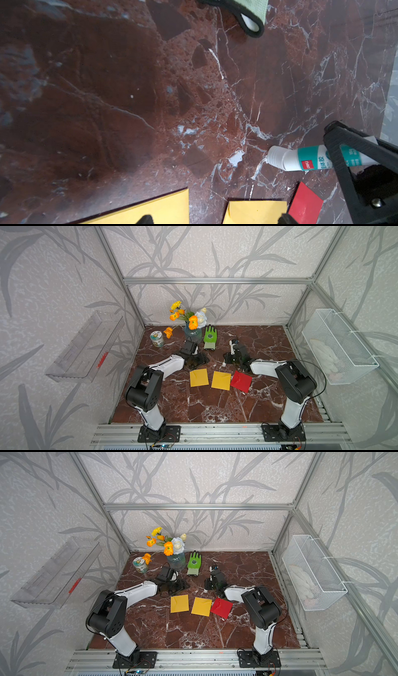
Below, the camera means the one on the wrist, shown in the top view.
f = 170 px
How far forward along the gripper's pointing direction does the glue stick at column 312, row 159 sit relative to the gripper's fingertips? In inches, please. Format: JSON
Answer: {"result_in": 3.1}
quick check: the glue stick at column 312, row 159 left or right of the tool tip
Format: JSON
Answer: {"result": "right"}
